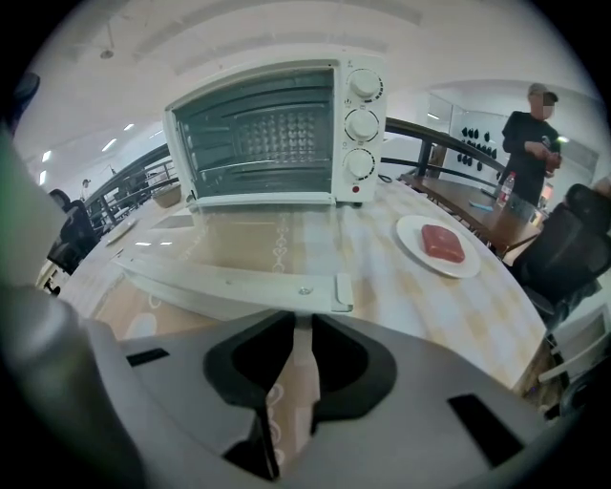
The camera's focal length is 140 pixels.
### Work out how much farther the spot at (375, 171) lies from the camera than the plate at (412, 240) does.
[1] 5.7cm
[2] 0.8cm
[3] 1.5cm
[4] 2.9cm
4

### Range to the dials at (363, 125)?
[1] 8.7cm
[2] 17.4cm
2

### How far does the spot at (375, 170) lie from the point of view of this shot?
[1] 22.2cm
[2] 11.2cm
1

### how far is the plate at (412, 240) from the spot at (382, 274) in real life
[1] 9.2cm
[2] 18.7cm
1

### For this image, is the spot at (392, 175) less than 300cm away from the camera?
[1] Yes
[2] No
1

